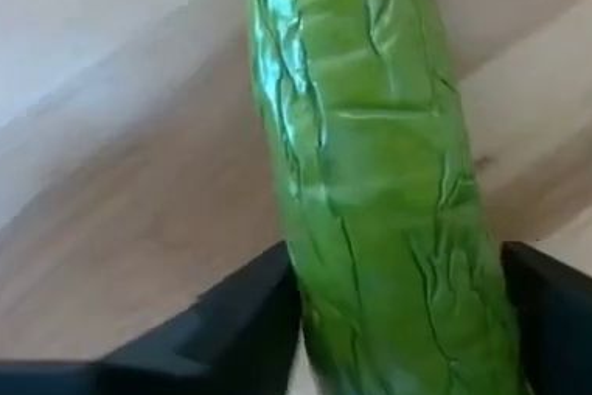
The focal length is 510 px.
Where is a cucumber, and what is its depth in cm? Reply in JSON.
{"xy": [370, 173], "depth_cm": 8.3}
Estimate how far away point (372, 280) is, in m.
0.085
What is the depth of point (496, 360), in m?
0.088
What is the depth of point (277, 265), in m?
0.089
